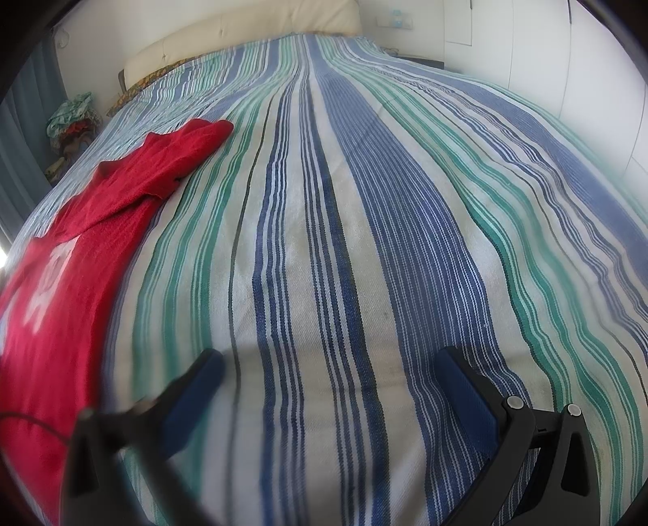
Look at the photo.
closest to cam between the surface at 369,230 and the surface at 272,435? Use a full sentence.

For the surface at 369,230 versus the surface at 272,435, closer to the camera is the surface at 272,435.

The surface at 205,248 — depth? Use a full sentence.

The camera is separated from the surface at 205,248 by 13.6 cm.

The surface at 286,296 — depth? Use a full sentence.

The distance from the camera to the surface at 286,296 comes out to 11.2 cm.

